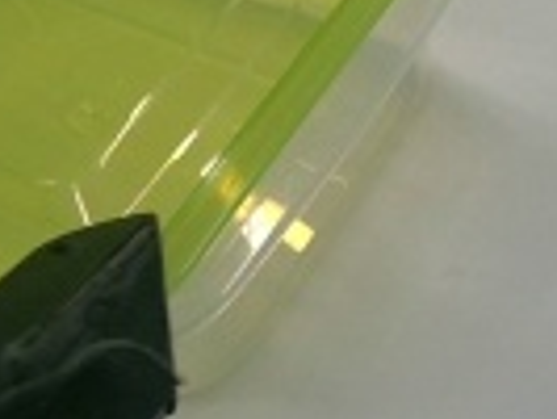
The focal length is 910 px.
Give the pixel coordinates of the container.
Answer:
(2, 23)

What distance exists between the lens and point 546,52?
178 mm

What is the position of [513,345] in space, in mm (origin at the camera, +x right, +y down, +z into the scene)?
(39, 23, 148)

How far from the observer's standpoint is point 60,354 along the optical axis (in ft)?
0.251

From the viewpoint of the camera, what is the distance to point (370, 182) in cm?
17.4

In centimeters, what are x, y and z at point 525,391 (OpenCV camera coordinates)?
(4.0, 3.0, 14.3)

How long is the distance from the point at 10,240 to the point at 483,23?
103 mm

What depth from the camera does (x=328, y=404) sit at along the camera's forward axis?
15.2 cm

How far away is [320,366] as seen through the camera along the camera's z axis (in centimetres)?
15.6

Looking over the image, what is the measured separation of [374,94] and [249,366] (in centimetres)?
5.8

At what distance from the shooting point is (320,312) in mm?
162

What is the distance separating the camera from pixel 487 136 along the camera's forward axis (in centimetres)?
17.2

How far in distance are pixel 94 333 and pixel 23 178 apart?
0.118m

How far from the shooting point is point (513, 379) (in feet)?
0.475
